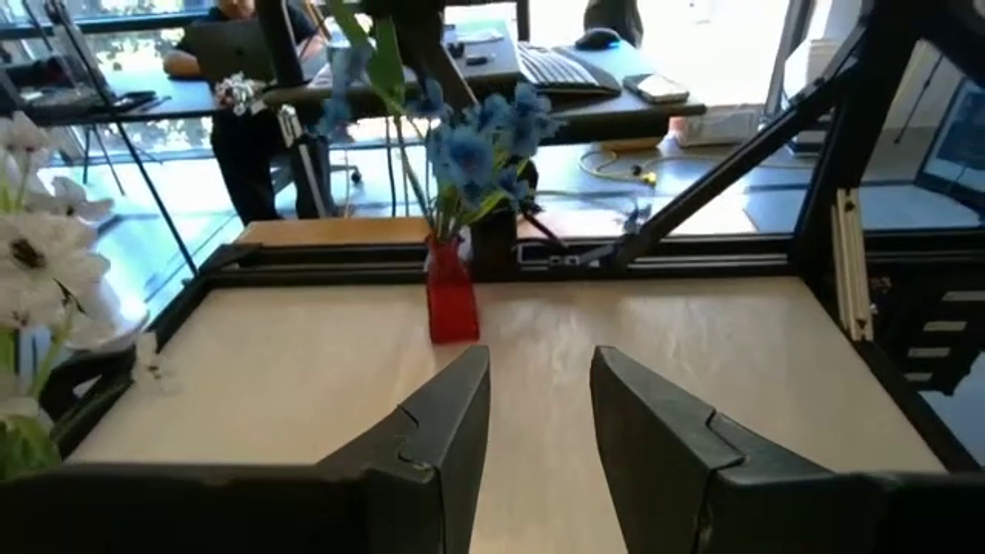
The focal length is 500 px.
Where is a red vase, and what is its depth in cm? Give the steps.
Pixel: (453, 314)
Edges: (426, 291), (472, 287)
Apparent span = sqrt((472 - 426)**2 + (291 - 287)**2) = 46 px
Real span ~ 4.8 cm
Distance from the camera = focal length * real span / apparent span = 500 * 4.8 / 46 = 52.2 cm
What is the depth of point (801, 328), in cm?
50.0
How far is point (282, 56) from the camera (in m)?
0.879
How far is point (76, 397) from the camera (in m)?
0.473
